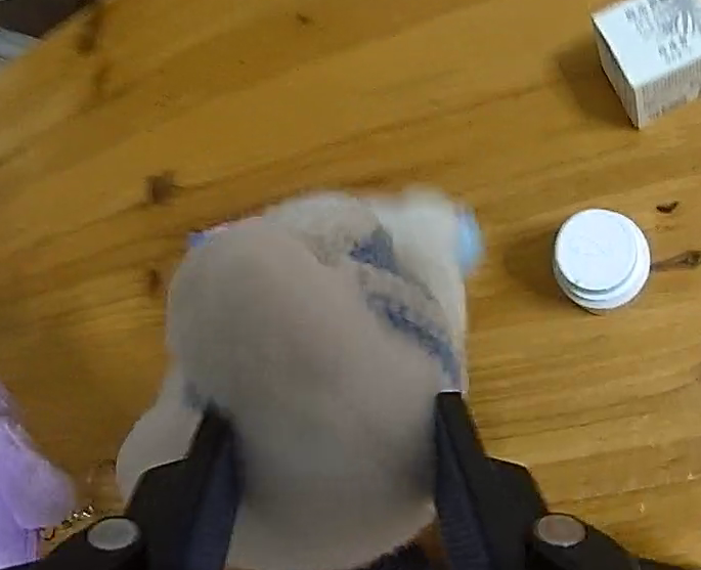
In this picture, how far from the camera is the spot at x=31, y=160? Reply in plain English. 37.9 centimetres from the camera.
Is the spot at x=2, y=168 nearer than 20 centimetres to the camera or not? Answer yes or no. no
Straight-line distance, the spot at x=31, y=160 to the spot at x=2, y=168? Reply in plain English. approx 3.7 centimetres
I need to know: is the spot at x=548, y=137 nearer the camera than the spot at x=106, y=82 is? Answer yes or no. yes
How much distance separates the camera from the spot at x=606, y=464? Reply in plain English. 20.9 centimetres.
